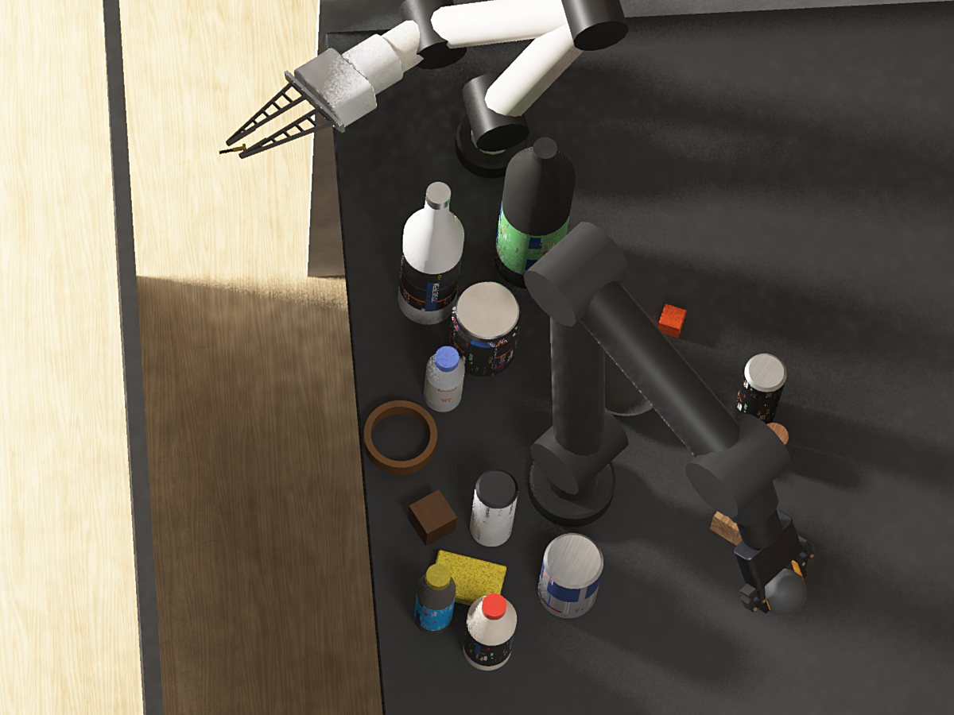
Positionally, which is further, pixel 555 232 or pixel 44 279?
pixel 44 279

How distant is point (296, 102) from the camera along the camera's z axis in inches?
204.11

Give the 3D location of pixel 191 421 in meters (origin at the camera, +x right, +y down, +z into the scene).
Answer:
(-0.421, 0.094, 5.952)

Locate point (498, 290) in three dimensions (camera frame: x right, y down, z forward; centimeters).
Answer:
(2.7, -8.5, 511.0)

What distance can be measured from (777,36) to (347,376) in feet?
3.113

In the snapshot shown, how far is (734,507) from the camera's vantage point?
4.641m

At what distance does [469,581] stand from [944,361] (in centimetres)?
70.2

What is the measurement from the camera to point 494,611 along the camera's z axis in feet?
16.054

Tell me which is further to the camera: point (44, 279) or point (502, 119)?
point (44, 279)

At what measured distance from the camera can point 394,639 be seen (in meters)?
5.028

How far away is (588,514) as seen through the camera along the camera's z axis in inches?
199.92

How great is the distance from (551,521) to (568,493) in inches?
2.23

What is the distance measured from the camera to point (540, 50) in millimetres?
5096

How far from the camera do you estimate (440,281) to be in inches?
200.74

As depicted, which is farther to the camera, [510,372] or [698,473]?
[510,372]

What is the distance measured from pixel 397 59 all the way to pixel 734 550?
854 mm

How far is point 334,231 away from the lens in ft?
19.455
